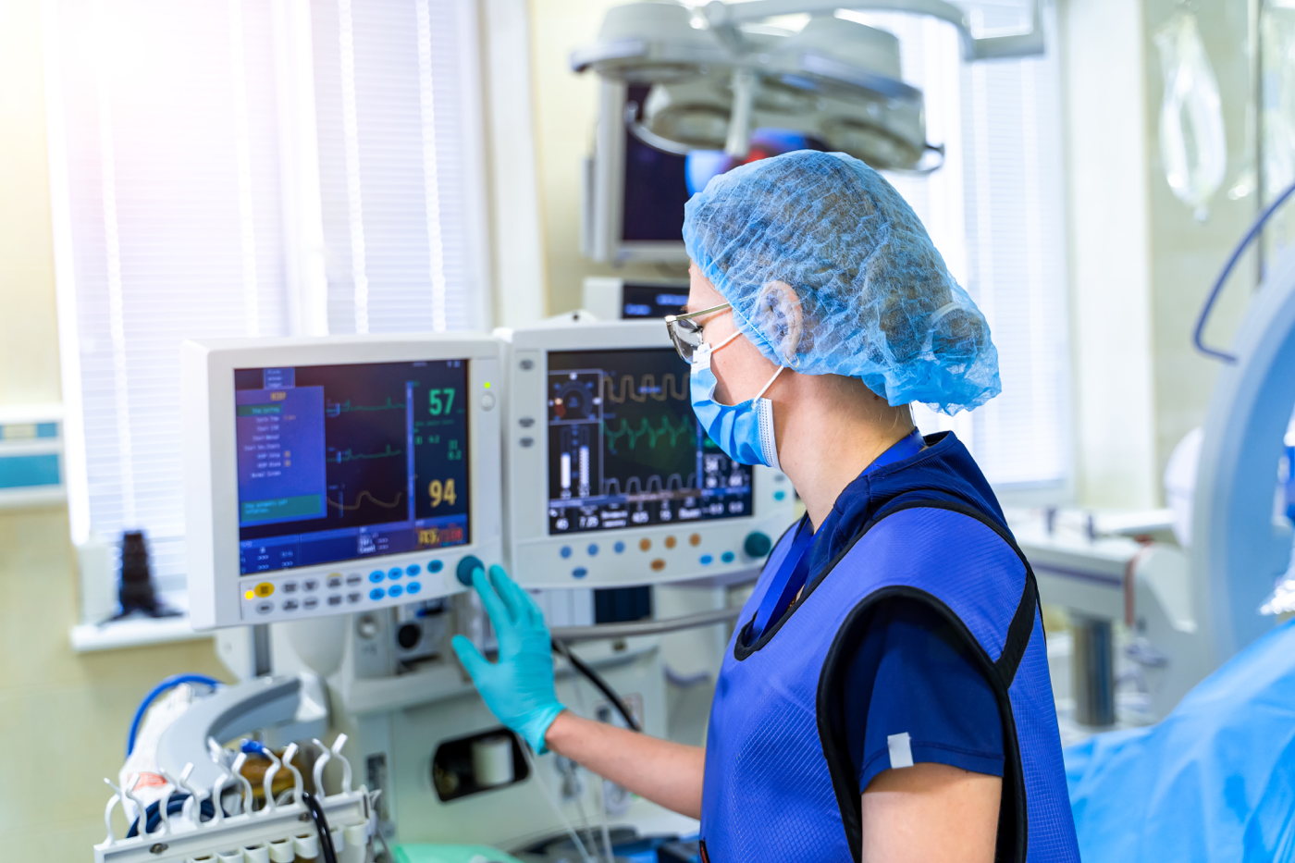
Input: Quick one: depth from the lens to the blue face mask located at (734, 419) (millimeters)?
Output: 1243 millimeters.
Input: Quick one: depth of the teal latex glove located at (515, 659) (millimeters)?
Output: 1462 millimeters.
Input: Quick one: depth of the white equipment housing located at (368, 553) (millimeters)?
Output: 1443 millimeters.
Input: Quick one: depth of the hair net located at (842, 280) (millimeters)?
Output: 1155 millimeters.
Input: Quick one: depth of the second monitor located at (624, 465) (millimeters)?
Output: 1606 millimeters.
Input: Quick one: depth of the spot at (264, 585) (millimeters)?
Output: 1375 millimeters.
